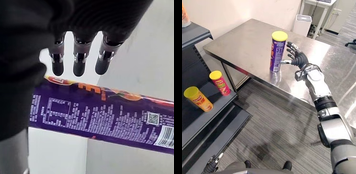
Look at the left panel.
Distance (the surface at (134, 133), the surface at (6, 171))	133 mm
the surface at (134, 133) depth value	161 mm
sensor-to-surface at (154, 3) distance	398 mm
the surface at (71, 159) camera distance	620 mm
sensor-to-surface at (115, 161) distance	361 mm
